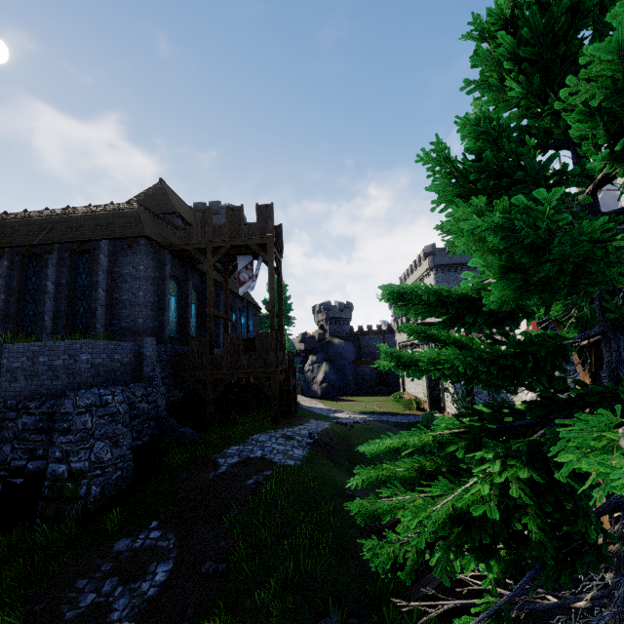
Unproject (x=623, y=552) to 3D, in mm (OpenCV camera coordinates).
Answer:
(2966, 2288, 2971)

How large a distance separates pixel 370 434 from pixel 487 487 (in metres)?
21.7

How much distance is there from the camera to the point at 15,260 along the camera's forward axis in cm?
1792

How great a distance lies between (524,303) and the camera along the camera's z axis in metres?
3.16

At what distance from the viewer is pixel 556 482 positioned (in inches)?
97.1

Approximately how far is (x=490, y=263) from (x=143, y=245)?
19.1 meters

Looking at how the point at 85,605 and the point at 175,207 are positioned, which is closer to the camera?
the point at 85,605

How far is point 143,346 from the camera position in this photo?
15.5 metres

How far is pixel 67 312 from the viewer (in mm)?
17266

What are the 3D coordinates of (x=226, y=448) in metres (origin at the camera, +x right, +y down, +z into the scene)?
(-3.63, 5.82, 13.26)

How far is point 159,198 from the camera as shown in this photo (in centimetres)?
2908

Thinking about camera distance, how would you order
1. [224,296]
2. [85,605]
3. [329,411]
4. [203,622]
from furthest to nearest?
[329,411]
[224,296]
[85,605]
[203,622]

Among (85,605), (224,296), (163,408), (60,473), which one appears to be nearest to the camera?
(85,605)

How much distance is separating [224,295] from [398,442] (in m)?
20.0

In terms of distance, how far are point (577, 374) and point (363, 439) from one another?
1177 cm

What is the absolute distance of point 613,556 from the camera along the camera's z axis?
3006 mm

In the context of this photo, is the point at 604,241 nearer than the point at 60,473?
Yes

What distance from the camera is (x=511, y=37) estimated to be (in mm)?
3148

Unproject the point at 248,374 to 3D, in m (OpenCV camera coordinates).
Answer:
(-3.70, 3.64, 18.06)

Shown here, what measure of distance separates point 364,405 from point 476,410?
4113cm

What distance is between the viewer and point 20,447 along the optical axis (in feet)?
37.1

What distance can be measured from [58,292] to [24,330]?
288 centimetres

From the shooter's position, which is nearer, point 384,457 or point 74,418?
point 74,418
